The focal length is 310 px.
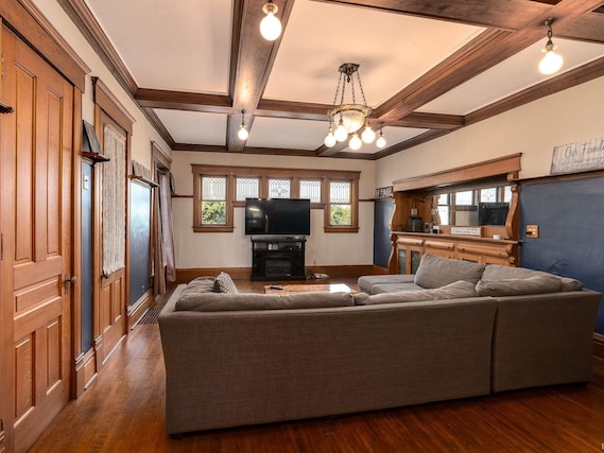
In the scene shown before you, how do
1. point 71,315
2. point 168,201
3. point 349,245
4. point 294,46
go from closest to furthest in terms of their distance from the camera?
point 71,315, point 294,46, point 168,201, point 349,245

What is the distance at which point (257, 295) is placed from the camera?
198cm

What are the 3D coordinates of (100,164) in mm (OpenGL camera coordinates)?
(-1674, 510, -2517)

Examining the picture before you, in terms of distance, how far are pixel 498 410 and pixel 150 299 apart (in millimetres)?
4298

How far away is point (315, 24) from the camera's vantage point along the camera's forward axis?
2384 mm

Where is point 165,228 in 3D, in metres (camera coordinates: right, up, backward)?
(-2.41, -0.04, -5.38)

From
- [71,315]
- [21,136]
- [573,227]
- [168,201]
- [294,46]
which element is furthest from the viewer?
[168,201]

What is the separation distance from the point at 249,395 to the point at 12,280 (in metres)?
1.42

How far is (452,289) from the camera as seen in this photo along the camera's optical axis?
2.34 metres

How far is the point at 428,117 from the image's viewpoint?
4523mm

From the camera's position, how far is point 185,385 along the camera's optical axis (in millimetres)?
1778

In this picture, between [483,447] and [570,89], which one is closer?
[483,447]

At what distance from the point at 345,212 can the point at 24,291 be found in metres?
6.24

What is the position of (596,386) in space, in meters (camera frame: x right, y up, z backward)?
(2.26, -1.24, -2.53)

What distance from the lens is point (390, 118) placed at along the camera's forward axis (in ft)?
14.0

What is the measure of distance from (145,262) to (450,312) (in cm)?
388

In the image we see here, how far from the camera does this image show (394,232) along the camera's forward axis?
6.27m

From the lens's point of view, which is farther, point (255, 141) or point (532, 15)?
point (255, 141)

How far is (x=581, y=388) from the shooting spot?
8.14 feet

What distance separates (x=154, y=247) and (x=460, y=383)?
4302mm

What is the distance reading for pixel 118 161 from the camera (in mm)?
2982

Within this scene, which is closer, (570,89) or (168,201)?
(570,89)

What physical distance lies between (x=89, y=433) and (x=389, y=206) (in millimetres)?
6022
